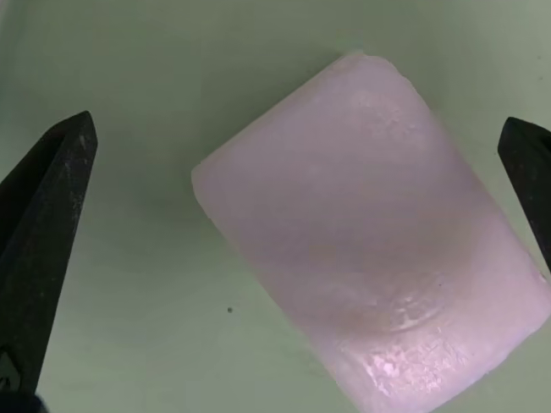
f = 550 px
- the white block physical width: 5.9 cm
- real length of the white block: 8.7 cm
